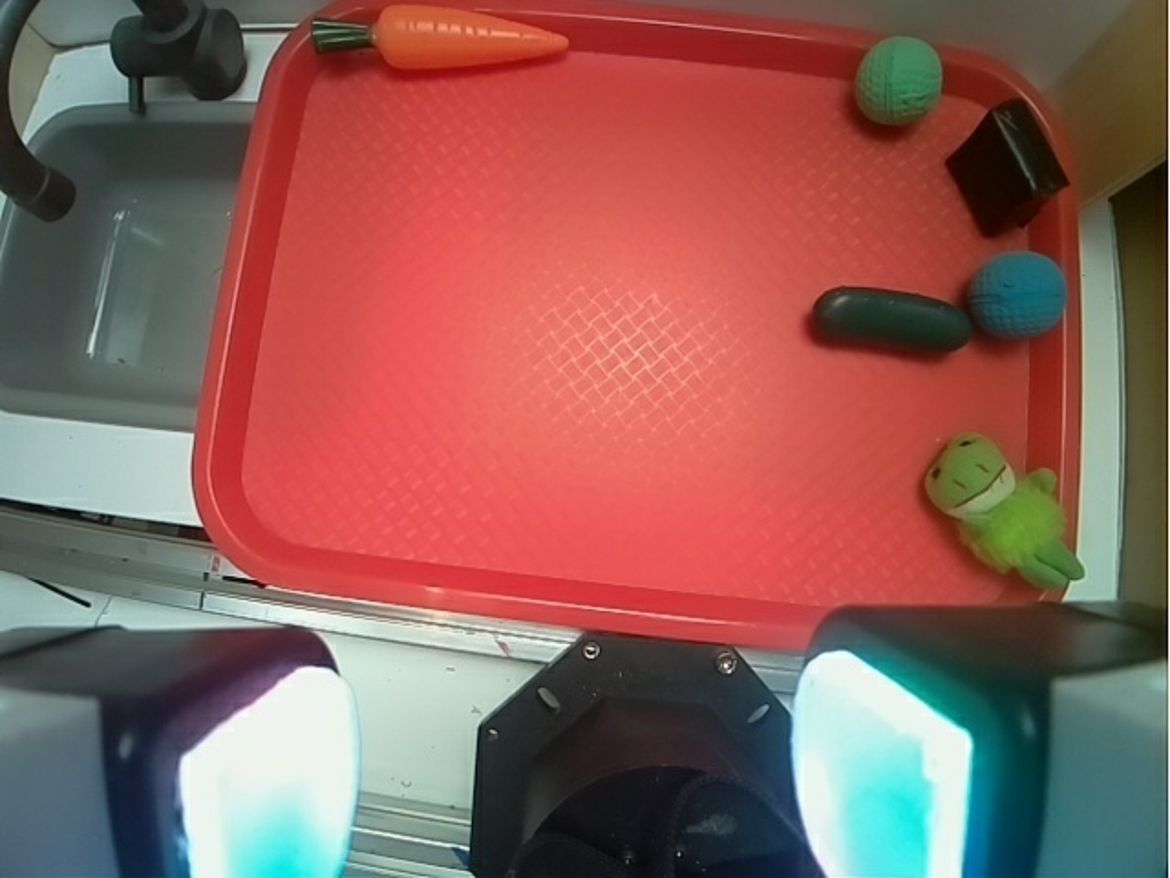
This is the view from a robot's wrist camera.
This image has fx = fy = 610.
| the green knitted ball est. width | 4.0 centimeters. |
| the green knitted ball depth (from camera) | 26.6 centimeters. |
